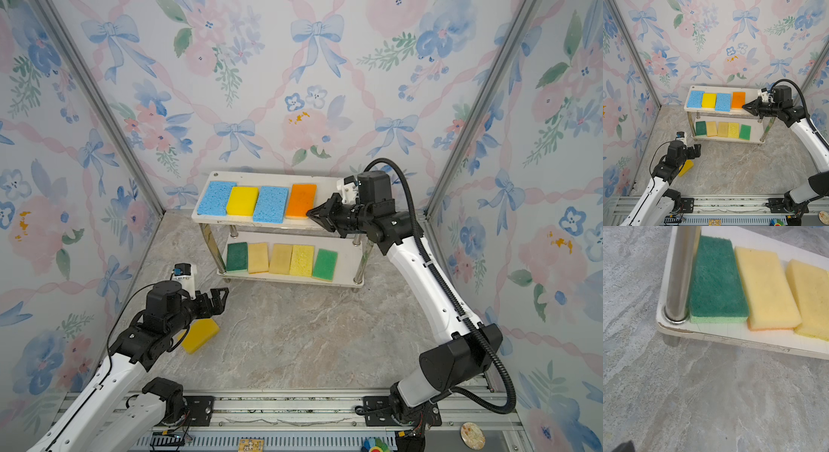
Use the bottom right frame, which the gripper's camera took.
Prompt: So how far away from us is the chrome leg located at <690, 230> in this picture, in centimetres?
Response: 13.1 cm.

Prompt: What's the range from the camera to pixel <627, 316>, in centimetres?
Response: 28.7 cm.

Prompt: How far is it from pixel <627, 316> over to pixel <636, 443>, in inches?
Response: 6.0 in.

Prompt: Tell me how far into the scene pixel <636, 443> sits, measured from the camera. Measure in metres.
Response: 0.229 m.

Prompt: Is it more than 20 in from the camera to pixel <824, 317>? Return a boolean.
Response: False

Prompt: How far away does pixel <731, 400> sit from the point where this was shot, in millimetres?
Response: 277 mm.

